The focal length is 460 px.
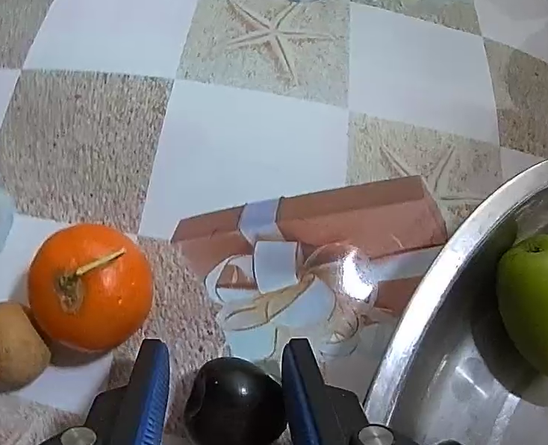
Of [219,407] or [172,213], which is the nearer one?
[219,407]

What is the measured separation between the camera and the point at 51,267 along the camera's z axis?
0.11 metres

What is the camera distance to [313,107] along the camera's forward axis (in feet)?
0.55

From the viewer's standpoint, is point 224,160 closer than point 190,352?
No

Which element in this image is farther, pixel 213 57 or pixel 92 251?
pixel 213 57

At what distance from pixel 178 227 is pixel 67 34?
102mm

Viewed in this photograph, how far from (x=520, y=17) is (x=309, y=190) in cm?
17.0

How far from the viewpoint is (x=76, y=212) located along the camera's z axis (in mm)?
147

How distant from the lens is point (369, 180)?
0.529 feet

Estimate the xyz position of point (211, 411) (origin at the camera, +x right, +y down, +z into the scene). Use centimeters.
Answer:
(-1.5, 4.7, 10.6)

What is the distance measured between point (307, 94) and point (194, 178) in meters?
0.06

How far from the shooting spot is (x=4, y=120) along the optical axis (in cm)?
15.5

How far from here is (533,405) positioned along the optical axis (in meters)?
0.14

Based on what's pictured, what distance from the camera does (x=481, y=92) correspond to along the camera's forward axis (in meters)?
0.18

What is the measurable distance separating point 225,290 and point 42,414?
73mm

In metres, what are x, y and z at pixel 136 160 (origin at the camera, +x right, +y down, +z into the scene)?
(-0.048, -0.022, 0.154)

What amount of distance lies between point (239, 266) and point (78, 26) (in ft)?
0.41

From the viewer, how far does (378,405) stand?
0.10m

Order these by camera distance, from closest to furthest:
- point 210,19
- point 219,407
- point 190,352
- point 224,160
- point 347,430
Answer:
1. point 347,430
2. point 219,407
3. point 190,352
4. point 224,160
5. point 210,19

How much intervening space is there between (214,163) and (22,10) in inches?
4.93

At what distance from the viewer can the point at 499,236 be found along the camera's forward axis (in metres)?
0.13

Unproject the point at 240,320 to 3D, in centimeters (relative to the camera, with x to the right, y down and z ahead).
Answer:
(-1.0, 3.1, 14.1)

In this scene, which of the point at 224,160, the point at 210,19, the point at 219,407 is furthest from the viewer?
the point at 210,19
